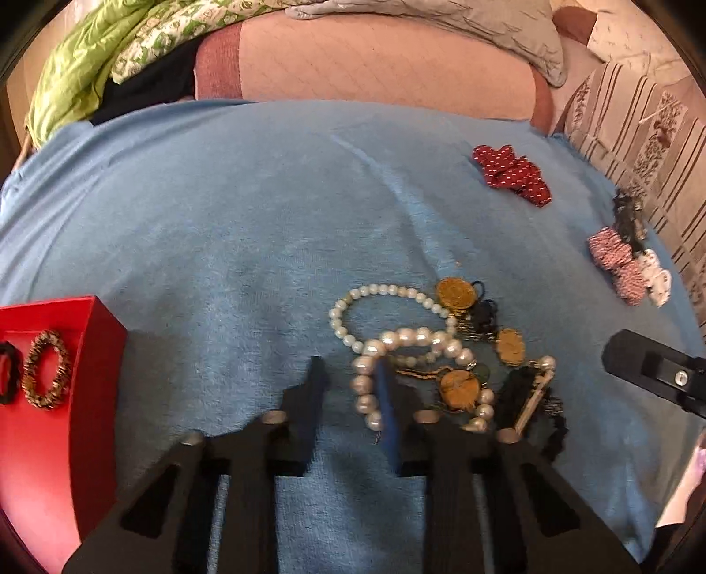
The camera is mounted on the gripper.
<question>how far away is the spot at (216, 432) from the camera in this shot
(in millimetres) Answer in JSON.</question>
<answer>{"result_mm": 101}</answer>
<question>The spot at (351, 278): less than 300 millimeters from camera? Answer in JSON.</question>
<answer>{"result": true}</answer>
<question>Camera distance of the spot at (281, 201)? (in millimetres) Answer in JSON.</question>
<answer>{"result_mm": 190}</answer>
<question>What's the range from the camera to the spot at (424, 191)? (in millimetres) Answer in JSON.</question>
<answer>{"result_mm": 218}</answer>
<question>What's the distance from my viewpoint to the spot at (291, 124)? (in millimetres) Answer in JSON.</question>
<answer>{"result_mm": 279}</answer>
